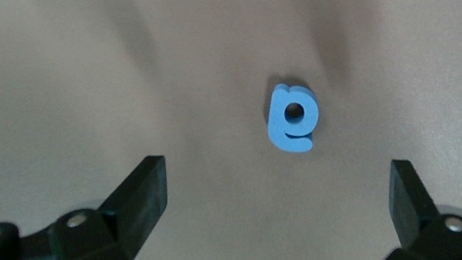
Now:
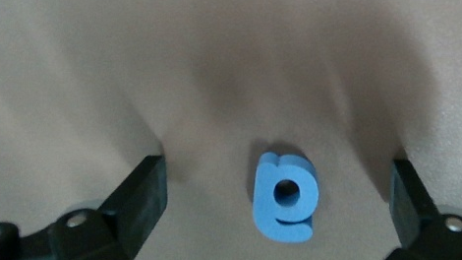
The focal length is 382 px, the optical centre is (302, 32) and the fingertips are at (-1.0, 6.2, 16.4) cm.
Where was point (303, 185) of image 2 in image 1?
[307, 108]
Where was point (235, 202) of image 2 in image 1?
[253, 121]
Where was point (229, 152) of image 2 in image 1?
[250, 84]
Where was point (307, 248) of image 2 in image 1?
[307, 159]
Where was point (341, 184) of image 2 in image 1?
[336, 110]
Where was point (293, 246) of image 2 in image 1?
[297, 155]
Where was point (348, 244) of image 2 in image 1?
[339, 159]
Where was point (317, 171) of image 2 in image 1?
[318, 99]
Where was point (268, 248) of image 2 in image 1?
[278, 157]
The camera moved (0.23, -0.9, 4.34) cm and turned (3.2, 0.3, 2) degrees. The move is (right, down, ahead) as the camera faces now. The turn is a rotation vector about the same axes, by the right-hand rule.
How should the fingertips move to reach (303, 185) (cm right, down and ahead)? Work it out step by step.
Match in image 1: (307, 108)
Lens distortion: small
Without the rotation = (307, 108) rotated by (-3.2, -0.3, -2) degrees = (308, 130)
Disparity in y = 130 - 185 = -55 px
Pixels from centre = 130 - 32 = 98 px
Depth = (focal length · move down - pixels from centre · move ahead) / disparity = (382 · (-0.9) - 98 · 4.34) / (-55) = (-343.8 - 425.32) / (-55) = -769.12 / (-55) = 14.0 cm
Right of the camera = (x - centre x) · depth / focal length = (303 - 302) · 14.0 / 382 = 0.0 cm
Down from the camera = (y - centre y) · depth / focal length = (185 - 32) · 14.0 / 382 = 5.6 cm
Offset = (right, down, depth) - fingertips = (0.0, 5.6, 14.0) - (-1.0, 6.2, 16.4) = (1.0, -0.6, -2.4) cm
Would the fingertips close on that exact spot? yes
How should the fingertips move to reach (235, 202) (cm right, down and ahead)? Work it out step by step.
Match in image 1: (253, 121)
Lens distortion: small
Without the rotation = (253, 121) rotated by (-3.2, -0.3, -2) degrees = (254, 146)
Disparity in y = 146 - 202 = -56 px
Pixels from centre = 146 - 32 = 114 px
Depth = (focal length · move down - pixels from centre · move ahead) / disparity = (382 · (-0.9) - 114 · 4.34) / (-56) = (-343.8 - 494.76) / (-56) = -838.56 / (-56) = 15.0 cm
Right of the camera = (x - centre x) · depth / focal length = (235 - 302) · 15.0 / 382 = -2.6 cm
Down from the camera = (y - centre y) · depth / focal length = (202 - 32) · 15.0 / 382 = 6.7 cm
Offset = (right, down, depth) - fingertips = (-2.6, 6.7, 15.0) - (-1.0, 6.2, 16.4) = (-1.6, 0.5, -1.4) cm
Would the fingertips close on that exact spot? yes
